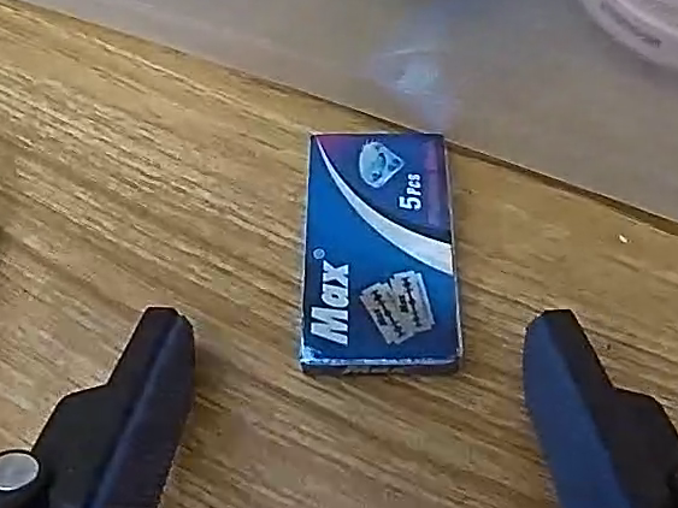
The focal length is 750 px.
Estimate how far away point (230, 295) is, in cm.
13.5
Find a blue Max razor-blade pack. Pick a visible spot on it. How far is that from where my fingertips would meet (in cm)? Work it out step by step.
Where the fingertips would meet: pixel (360, 351), depth ≈ 12.9 cm
Blue Max razor-blade pack: pixel (381, 254), depth ≈ 13.1 cm
Forward = object depth − fingertip depth = 13.1 − 12.9 = 0.2 cm
Right of the fingertips ≈ 0.4 cm
Down from the fingertips ≈ -1.7 cm
Distance = √(forward² + right² + down²) = √(0.2² + 0.4² + (-1.7)²) = 1.8 cm
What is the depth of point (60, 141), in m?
0.156
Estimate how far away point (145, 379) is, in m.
0.095
